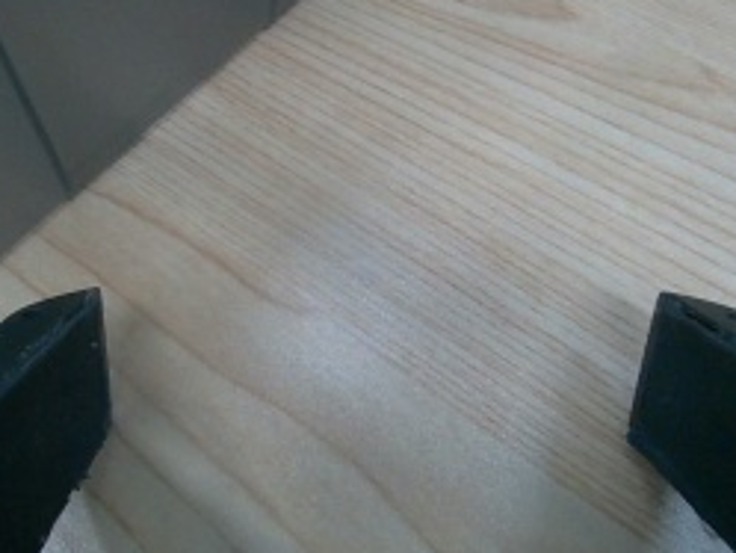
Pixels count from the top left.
Question: What is the depth value of point column 246, row 436?
Answer: Approx. 122 mm.

Question: For the log: distance between point column 657, row 350 and point column 36, row 39?
Answer: Approx. 116 mm.

Question: Does the camera see point column 657, row 350 from a shorter distance than point column 566, row 498?
Answer: Yes.

Question: Say which is nearer to the lens: point column 335, row 137 or point column 31, row 45.
Answer: Point column 31, row 45.

